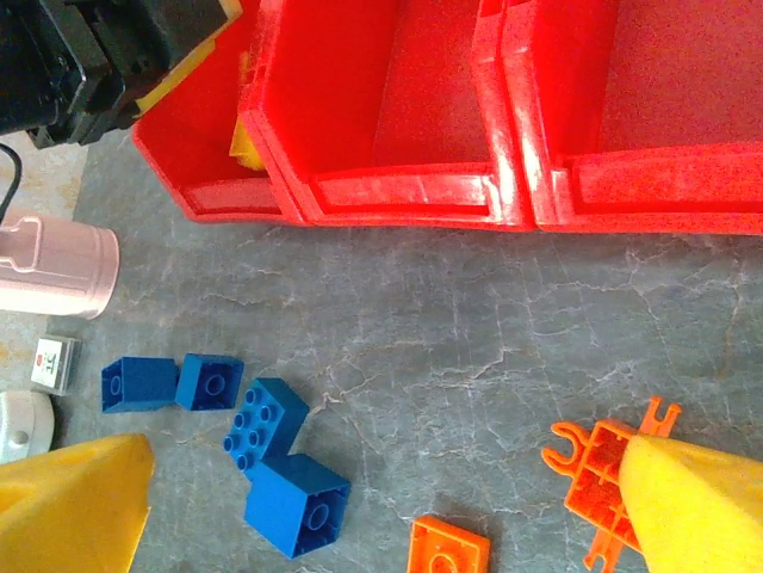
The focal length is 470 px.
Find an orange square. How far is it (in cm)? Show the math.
Location: (444, 548)
Edge pixels: (410, 544), (489, 544)
Apparent size = 489 - 410 = 79 px
True size: about 3.4 cm
Depth = focal length * true size / apparent size = 470 * 3.4 / 79 = 20.2 cm
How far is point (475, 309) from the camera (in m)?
0.214
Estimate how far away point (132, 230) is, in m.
0.436
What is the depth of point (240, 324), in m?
0.315
